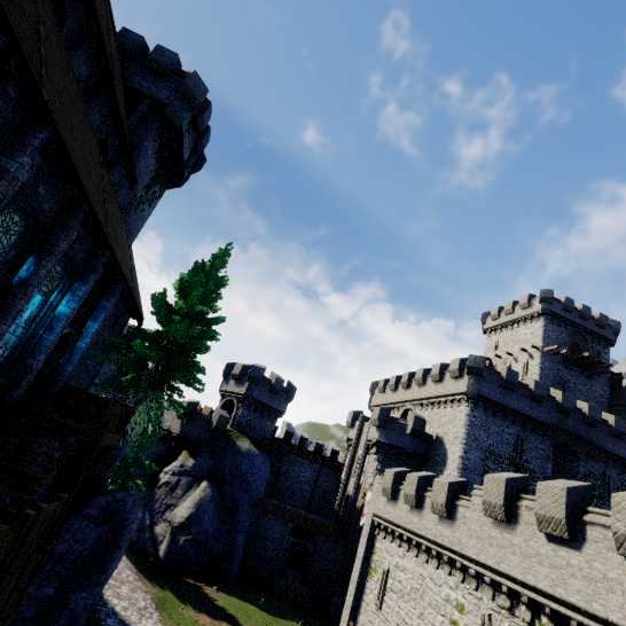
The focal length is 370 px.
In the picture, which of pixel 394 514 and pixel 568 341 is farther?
pixel 568 341

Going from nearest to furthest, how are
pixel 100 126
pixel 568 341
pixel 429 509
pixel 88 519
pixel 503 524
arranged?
pixel 88 519, pixel 100 126, pixel 503 524, pixel 429 509, pixel 568 341

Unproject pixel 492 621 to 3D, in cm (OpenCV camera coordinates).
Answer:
(763, 1323, 1634)

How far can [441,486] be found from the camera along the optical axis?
2118 centimetres

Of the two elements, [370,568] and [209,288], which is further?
[370,568]

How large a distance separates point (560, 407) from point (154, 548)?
119 feet

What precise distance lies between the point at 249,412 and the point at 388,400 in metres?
18.3

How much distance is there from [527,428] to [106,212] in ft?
121

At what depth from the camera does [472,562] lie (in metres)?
18.0

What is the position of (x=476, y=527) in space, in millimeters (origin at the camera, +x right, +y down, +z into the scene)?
(7900, 10476, 18495)

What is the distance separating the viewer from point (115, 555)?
573 inches

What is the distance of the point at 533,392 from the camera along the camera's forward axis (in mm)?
34314

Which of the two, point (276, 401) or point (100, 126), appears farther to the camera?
point (276, 401)

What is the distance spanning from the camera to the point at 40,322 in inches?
445

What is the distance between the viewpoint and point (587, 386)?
4494cm

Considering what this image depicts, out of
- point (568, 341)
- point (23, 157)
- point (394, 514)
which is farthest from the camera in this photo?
point (568, 341)

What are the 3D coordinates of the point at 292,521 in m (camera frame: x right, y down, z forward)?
(-1.90, 18.66, 33.09)

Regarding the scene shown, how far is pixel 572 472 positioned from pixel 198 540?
1290 inches

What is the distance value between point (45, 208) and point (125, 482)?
1071 inches

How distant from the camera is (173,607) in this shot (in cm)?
2071

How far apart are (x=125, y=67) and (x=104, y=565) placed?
84.1ft

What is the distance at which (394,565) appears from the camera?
77.8ft

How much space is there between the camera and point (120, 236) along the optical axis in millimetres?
15938
